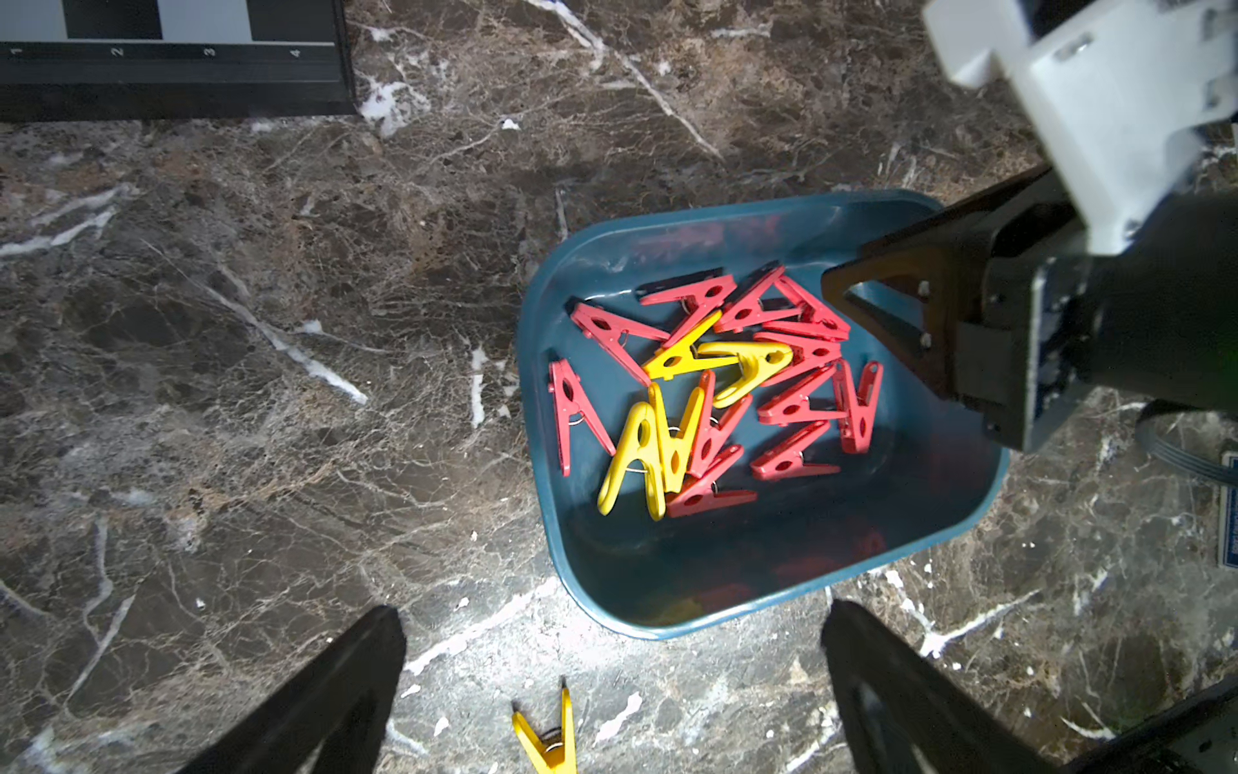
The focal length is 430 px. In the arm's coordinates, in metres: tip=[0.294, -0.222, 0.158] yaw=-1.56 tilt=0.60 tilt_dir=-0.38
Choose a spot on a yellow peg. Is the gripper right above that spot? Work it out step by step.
Yellow peg: at (638, 442)
Where the gripper would land: (560, 531)
Error right in the image ≈ 0.051 m
Error up in the image ≈ 0.028 m
Image right, in the arm's axes = (cos(yaw), sin(yaw)) = (cos(-1.56), sin(-1.56)) = (0.011, -1.000)
Image up, in the arm's axes = (-sin(yaw), cos(yaw)) = (1.000, 0.011)
Move = error right × image right + error up × image up = 0.051 × (0.011, -1.000) + 0.028 × (1.000, 0.011) = (0.029, -0.051) m
New position = tip + move = (0.294, -0.222) + (0.029, -0.051) = (0.323, -0.273) m
Distance to move = √(0.029² + (-0.051)²) = 0.059 m
Lined up (within 0.02 m)? 0.059 ≥ 0.02, so no
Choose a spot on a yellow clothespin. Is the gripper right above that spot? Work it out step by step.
Yellow clothespin: at (763, 358)
Where the gripper would land: (560, 531)
Error right in the image ≈ 0.124 m
Error up in the image ≈ 0.072 m
Image right, in the arm's axes = (cos(yaw), sin(yaw)) = (cos(-1.56), sin(-1.56)) = (0.011, -1.000)
Image up, in the arm's axes = (-sin(yaw), cos(yaw)) = (1.000, 0.011)
Move = error right × image right + error up × image up = 0.124 × (0.011, -1.000) + 0.072 × (1.000, 0.011) = (0.073, -0.123) m
New position = tip + move = (0.294, -0.222) + (0.073, -0.123) = (0.367, -0.345) m
Distance to move = √(0.073² + (-0.123)²) = 0.143 m
Lined up (within 0.02 m)? 0.143 ≥ 0.02, so no
